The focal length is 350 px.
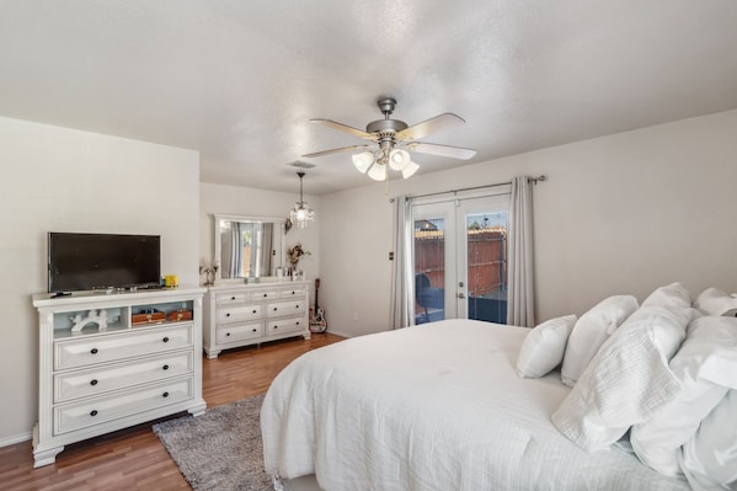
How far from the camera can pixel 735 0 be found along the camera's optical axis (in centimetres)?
153

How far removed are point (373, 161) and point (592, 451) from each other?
6.18ft

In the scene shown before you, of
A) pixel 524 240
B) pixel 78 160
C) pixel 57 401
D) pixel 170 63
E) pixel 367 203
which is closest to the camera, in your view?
pixel 170 63

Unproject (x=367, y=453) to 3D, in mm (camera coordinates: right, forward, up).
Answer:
(-6, 1541, -909)

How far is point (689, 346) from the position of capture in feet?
3.74

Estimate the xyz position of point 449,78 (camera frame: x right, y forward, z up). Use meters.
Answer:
(0.49, 2.15, 1.01)

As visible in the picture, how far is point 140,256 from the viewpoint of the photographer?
316 cm

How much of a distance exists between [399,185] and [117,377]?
394 cm

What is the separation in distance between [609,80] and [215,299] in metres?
4.85

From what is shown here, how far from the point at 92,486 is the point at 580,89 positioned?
4.02 metres

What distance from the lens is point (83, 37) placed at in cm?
172

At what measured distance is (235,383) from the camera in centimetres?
391

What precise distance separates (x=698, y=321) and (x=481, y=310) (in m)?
2.93

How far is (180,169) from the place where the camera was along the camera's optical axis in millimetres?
3540

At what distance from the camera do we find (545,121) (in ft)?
9.62

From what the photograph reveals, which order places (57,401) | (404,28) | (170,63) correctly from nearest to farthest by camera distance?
(404,28)
(170,63)
(57,401)

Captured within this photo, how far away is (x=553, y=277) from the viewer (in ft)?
12.0

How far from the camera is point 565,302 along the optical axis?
141 inches

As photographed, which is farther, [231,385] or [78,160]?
[231,385]

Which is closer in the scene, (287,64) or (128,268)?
(287,64)

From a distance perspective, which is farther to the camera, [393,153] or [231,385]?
[231,385]

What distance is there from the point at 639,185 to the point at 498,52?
2153 millimetres

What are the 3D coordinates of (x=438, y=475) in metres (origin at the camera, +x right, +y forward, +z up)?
(0.26, 1.31, -0.85)
